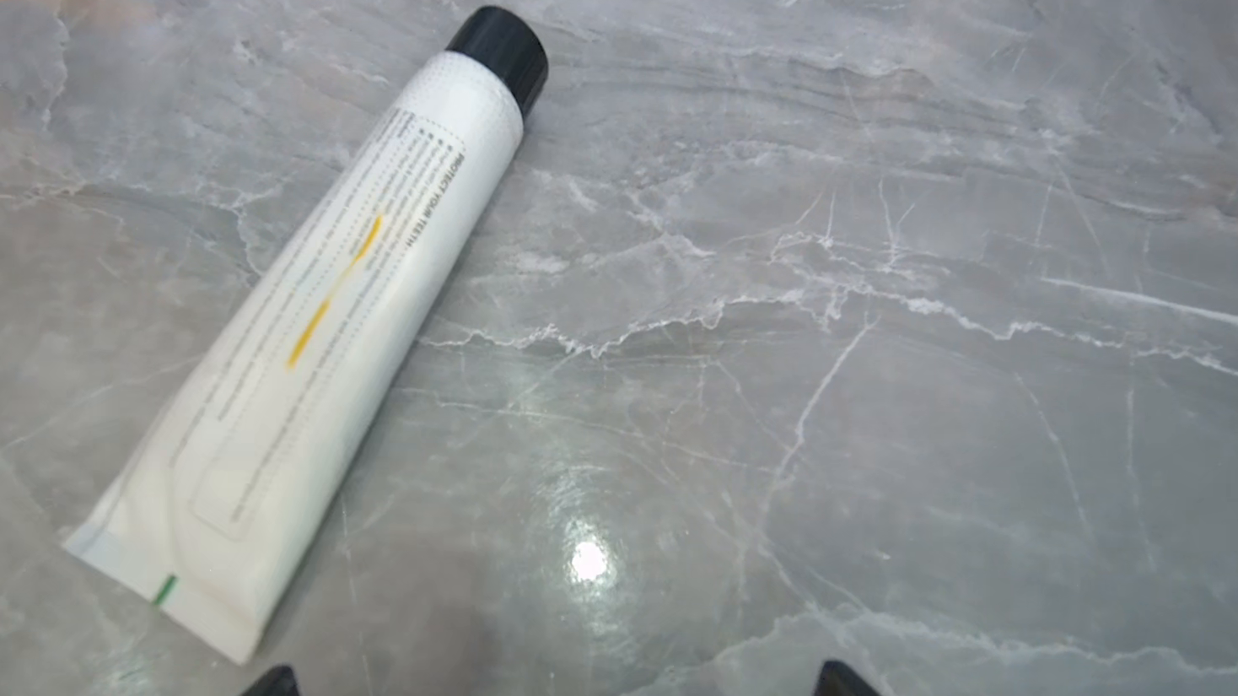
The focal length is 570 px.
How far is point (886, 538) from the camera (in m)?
0.14
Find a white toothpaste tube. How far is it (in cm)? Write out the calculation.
Location: (199, 527)
Endpoints: (155, 604), (535, 36)
Span in the image = √((535 − 155)² + (604 − 36)²) = 683 px
Real span ≈ 16.9 cm
Distance from the camera = focal length × real span ÷ span in the image = 570 × 16.9 ÷ 683 = 14.1 cm
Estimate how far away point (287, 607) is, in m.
0.13
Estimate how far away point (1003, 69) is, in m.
0.20
